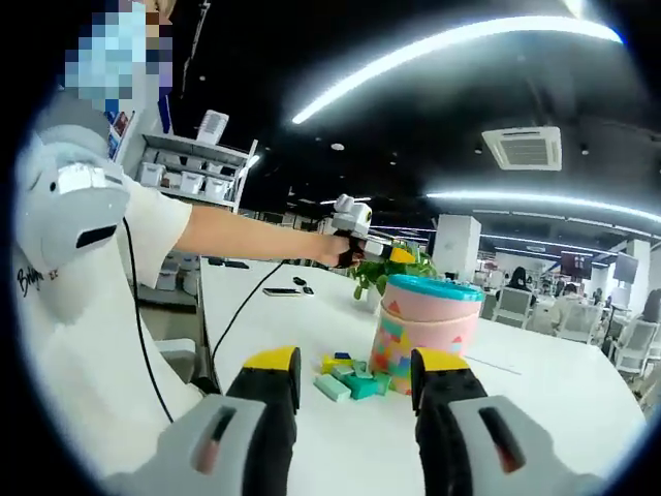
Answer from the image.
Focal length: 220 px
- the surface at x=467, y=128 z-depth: 202 centimetres
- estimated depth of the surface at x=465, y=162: 278 centimetres
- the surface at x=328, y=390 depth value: 29 centimetres
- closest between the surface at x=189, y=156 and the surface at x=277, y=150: The surface at x=189, y=156
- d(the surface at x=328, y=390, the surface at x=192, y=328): 193 centimetres
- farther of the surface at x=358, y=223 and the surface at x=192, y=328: The surface at x=192, y=328
